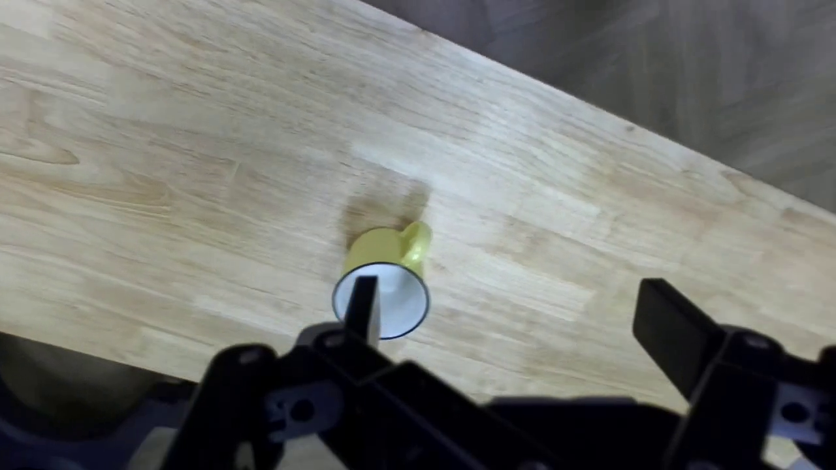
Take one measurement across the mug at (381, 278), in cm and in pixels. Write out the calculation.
True size ≈ 11.3 cm
Opposite edges: (380, 334), (383, 228)
Size in pixels = √((383 − 380)² + (334 − 228)²) = 106 px
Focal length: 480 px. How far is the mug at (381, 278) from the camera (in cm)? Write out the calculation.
Depth = focal length × true size ÷ size in pixels = 480 × 11.3 ÷ 106 = 51.2 cm
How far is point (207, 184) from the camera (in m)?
0.506
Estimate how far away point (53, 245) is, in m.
0.536
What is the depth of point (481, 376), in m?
0.652
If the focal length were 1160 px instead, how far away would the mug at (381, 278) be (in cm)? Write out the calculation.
Depth = focal length × true size ÷ size in pixels = 1160 × 11.3 ÷ 106 = 123.7 cm
